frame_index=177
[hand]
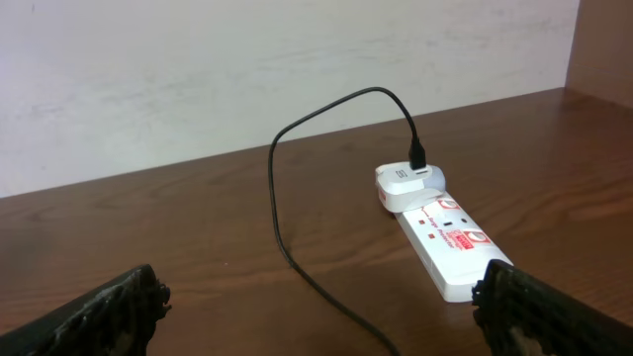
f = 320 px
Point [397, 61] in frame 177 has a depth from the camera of twenty-two inches.
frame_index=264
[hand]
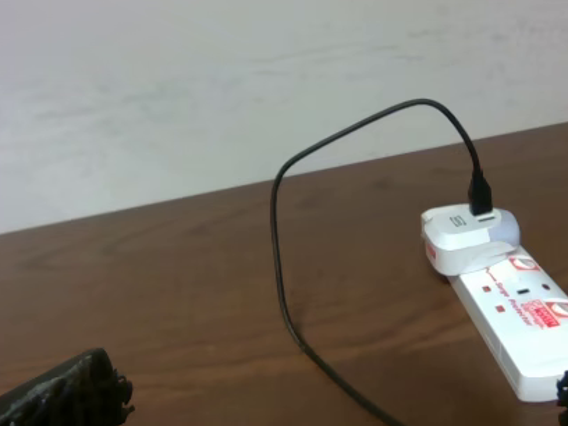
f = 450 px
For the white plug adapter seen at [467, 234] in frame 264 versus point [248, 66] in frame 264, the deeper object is point [248, 66] in frame 264.
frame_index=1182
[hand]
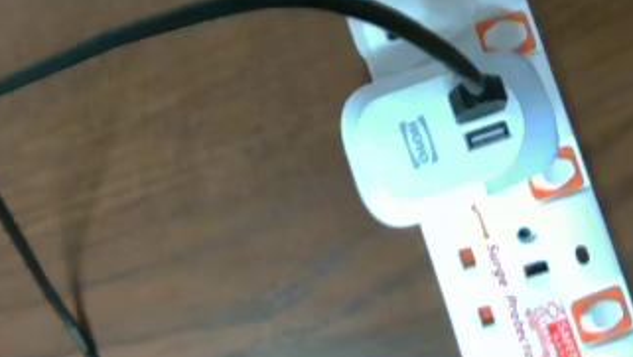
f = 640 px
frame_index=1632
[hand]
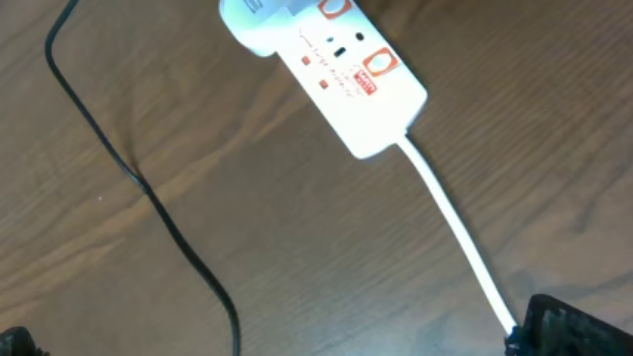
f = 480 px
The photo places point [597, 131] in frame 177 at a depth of eighteen inches.
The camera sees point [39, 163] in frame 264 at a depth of twenty-four inches.
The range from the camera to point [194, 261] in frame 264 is nineteen inches.
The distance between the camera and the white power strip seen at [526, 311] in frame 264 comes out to eleven inches.
